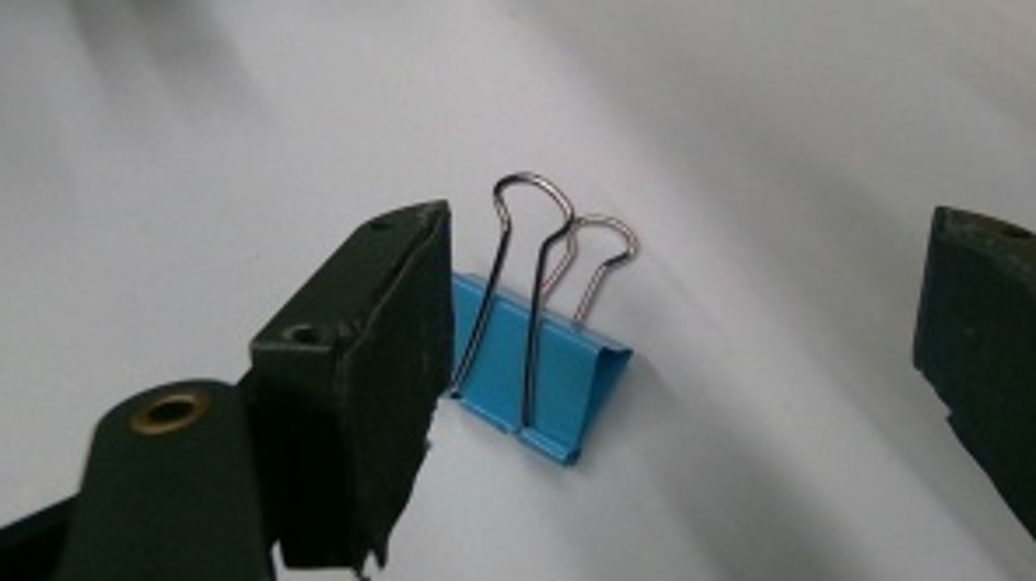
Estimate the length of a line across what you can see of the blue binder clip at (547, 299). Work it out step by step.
Real size: about 5.4 cm
Edge pixels: (484, 418), (591, 218)
Size in pixels = sqrt((591 - 484)^2 + (418 - 218)^2) = 227 px
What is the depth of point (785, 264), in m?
0.172
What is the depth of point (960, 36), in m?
0.199
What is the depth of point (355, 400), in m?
0.067
